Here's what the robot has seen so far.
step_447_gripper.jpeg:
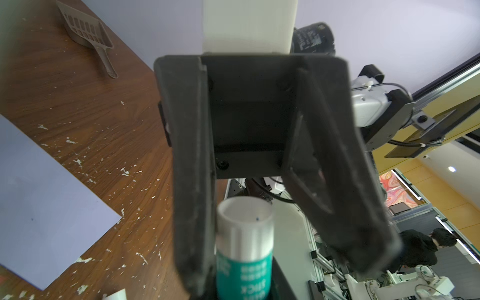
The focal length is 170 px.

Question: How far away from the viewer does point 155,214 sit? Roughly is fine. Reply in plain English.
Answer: 33 cm or so.

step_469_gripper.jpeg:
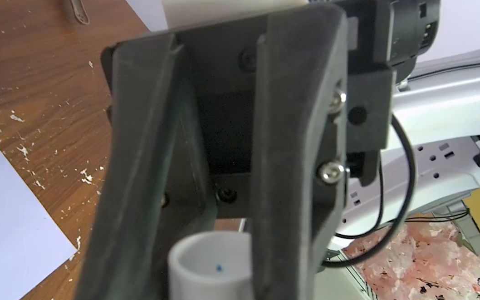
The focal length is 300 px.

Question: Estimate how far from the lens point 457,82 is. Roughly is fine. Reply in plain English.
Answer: Roughly 25 cm from the viewpoint.

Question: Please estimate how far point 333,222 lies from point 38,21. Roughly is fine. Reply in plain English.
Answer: 46 cm

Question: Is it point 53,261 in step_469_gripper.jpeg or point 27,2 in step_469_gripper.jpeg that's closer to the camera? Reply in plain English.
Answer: That would be point 53,261 in step_469_gripper.jpeg.

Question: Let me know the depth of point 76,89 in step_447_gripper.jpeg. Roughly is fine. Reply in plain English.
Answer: Roughly 33 cm.

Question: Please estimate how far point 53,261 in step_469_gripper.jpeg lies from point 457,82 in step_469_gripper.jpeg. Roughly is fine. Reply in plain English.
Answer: Somewhere around 37 cm.

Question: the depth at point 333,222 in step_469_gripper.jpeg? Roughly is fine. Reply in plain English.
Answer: It's 9 cm away.

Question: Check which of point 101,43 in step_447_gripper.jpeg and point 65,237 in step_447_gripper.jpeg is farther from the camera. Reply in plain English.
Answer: Probably point 101,43 in step_447_gripper.jpeg.

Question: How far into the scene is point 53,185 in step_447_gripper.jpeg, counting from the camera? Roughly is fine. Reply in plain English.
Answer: The camera is 24 cm from point 53,185 in step_447_gripper.jpeg.

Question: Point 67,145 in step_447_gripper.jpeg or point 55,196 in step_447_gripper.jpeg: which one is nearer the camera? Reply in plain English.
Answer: Point 55,196 in step_447_gripper.jpeg, by the look of it.

